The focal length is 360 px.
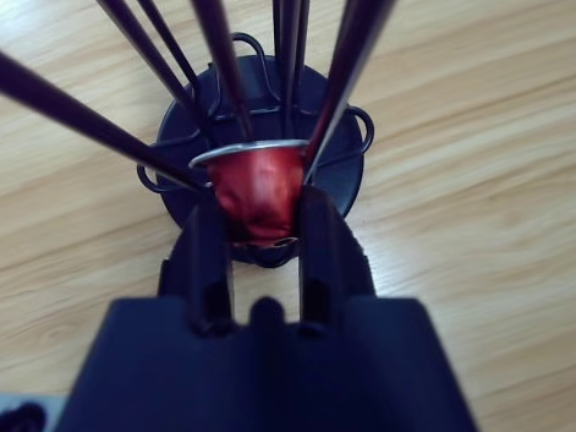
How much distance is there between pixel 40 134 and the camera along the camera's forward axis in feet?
0.646

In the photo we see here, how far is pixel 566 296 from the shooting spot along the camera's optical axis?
0.651 feet

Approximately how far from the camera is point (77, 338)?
192mm

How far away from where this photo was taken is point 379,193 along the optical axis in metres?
0.199

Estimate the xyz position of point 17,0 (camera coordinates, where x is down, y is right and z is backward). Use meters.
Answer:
(-0.127, -0.159, -0.200)

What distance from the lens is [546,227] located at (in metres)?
0.200

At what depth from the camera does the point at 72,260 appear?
0.194 meters

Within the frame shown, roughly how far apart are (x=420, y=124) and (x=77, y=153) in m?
0.190

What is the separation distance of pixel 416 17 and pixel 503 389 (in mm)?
204

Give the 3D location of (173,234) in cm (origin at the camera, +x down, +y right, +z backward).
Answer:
(1.0, -6.3, -19.6)

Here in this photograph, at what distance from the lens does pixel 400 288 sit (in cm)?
19.7

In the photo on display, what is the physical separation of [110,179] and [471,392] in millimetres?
224

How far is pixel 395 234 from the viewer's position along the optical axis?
7.82 inches

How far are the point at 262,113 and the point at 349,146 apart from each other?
0.049 metres

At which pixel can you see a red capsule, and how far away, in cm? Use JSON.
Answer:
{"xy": [257, 187], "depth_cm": 10.0}
